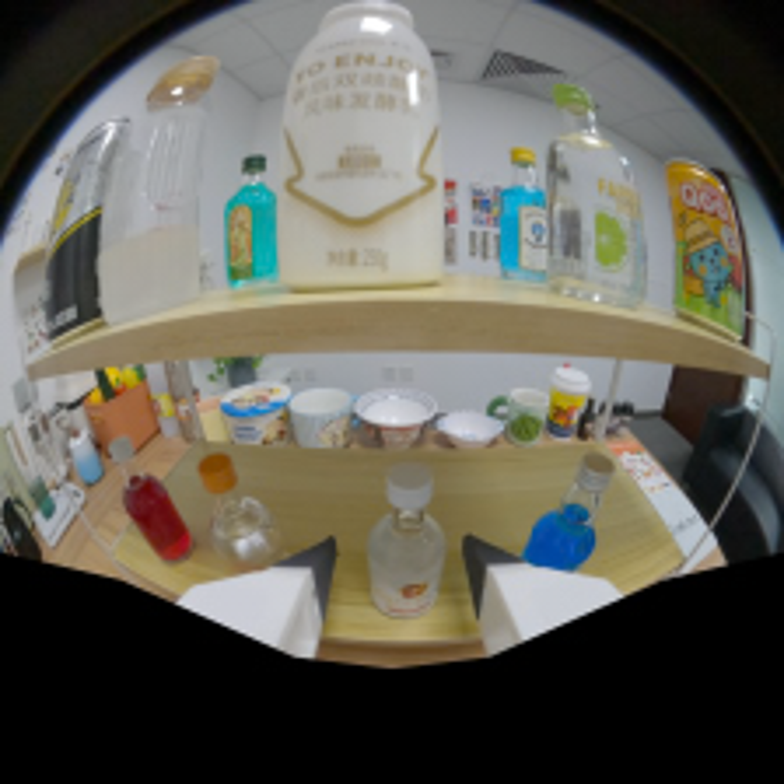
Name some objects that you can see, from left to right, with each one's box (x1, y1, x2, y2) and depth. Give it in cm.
red liquid bottle: [108, 438, 192, 560]; 13.8 cm
clear glass bottle: [200, 455, 284, 570]; 12.7 cm
clear bottle orange cap: [200, 455, 238, 494]; 11.8 cm
clear glass bottle: [224, 154, 276, 287]; 15.8 cm
white mug: [290, 388, 354, 448]; 51.2 cm
white bowl: [354, 388, 438, 448]; 56.3 cm
clear glass bottle: [368, 462, 444, 620]; 11.9 cm
white bowl: [438, 410, 504, 448]; 58.3 cm
blue liquid bottle: [500, 147, 546, 284]; 14.6 cm
clear glass bottle: [522, 452, 616, 570]; 12.2 cm
clear glass bottle: [546, 84, 648, 308]; 6.7 cm
white yogurt bottle: [546, 364, 592, 441]; 52.7 cm

